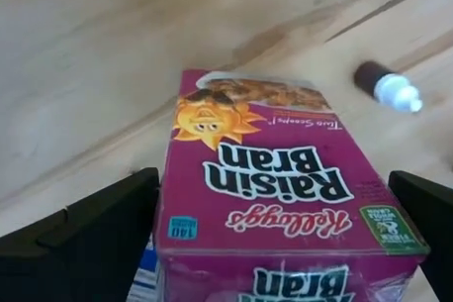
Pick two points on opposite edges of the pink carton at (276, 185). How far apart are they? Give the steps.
Physical size ≈ 6.4 cm
Endpoints: (162, 185), (386, 185)
Size in pixels = 386 - 162 = 224 px
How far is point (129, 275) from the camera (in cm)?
8.7
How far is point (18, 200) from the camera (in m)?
0.194
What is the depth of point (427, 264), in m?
0.086
